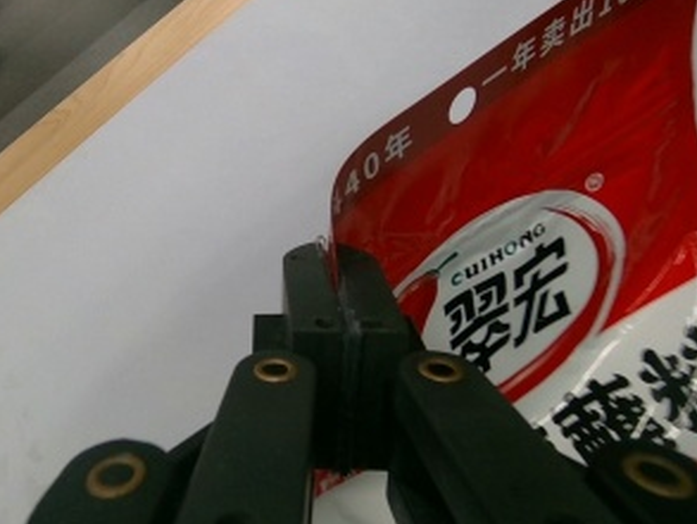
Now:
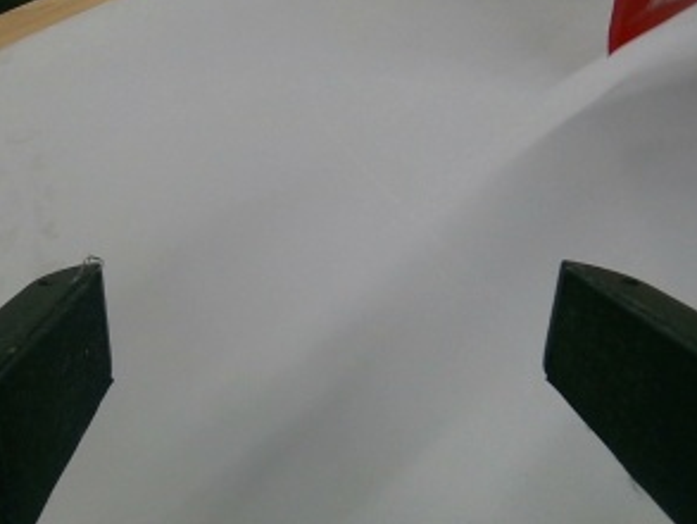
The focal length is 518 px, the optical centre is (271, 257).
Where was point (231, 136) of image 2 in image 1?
[169, 324]
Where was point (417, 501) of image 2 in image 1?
out of view
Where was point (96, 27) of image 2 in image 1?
[33, 214]
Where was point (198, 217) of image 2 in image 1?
[154, 418]
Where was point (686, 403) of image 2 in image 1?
on the gripper
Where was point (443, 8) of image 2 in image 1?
[334, 138]
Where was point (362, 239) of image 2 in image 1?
hidden
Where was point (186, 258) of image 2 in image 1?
hidden
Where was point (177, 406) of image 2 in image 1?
out of view
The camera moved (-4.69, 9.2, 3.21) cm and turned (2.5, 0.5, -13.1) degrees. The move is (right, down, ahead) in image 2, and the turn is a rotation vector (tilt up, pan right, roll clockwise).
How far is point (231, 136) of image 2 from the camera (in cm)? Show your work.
Same point in image 1: (169, 324)
Lens distortion: small
With the camera's turn undone = (169, 324) rotated by (-2.5, -0.5, 13.1) degrees = (149, 321)
Shift in y = 321 - 136 = 185 px
Pixels from centre = 321 - 257 = 64 px
Depth = (focal length · move down - pixels from centre · move ahead) / shift = (518 · 9.2 - 64 · 3.21) / 185 = (4765.6 - 205.44) / 185 = 4560.16 / 185 = 24.6 cm
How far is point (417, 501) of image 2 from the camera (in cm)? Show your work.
Same point in image 1: out of view, so can't triangulate
Estimated depth ≈ 14.7 cm
